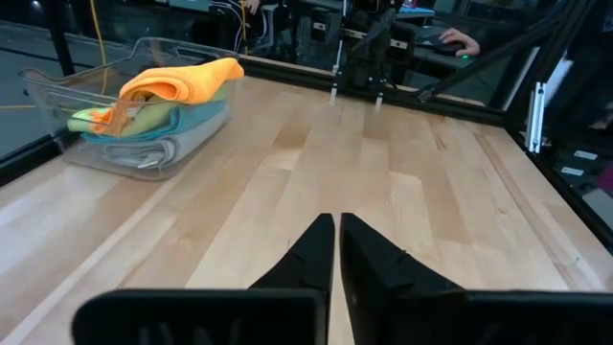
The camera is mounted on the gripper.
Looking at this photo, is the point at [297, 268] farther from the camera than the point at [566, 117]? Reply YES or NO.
NO.
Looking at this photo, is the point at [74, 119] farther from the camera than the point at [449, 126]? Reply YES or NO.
NO.
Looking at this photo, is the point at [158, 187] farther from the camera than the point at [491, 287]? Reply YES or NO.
YES.
